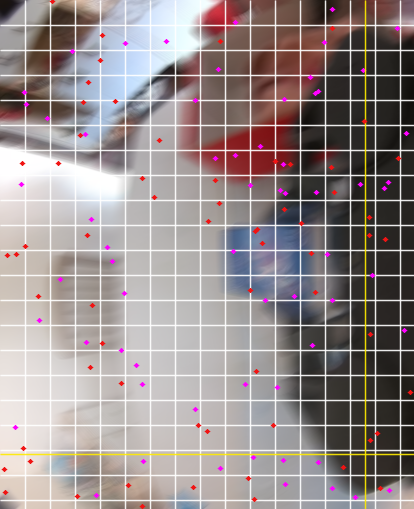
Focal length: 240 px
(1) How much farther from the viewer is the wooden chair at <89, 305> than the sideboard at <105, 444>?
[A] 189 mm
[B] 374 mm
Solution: B
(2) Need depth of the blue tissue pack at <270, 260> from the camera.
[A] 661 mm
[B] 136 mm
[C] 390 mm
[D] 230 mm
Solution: B
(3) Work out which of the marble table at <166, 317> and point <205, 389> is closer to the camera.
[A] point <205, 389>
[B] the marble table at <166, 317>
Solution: A
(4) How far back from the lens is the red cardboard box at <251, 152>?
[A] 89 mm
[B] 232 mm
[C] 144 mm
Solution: B
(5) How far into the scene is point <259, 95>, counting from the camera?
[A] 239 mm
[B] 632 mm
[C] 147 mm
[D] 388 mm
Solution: A
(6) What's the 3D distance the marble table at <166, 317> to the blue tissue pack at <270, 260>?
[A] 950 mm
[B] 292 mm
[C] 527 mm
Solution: B
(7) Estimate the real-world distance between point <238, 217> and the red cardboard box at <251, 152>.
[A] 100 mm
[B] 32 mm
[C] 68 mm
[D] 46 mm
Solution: A
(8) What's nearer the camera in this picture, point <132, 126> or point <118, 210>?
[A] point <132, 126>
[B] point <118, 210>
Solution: B
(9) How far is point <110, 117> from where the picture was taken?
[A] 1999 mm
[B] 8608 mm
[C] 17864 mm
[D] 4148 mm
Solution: A
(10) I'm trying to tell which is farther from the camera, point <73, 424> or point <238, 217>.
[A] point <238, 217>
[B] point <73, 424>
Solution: B
